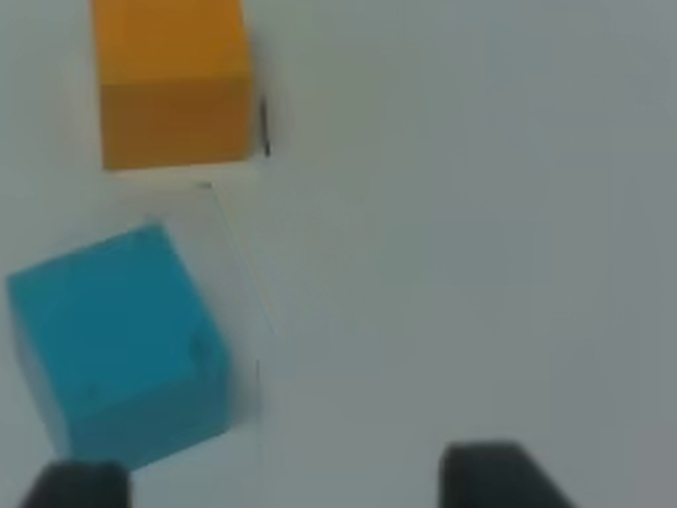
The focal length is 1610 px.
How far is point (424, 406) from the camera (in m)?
0.401
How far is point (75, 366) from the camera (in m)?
0.363
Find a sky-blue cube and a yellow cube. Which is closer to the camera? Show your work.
Sky-blue cube: pixel (120, 345), depth ≈ 36.7 cm
Yellow cube: pixel (173, 59), depth ≈ 41.8 cm
Compare the depths: 36.7 < 41.8
Closer: sky-blue cube
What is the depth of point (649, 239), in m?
0.435
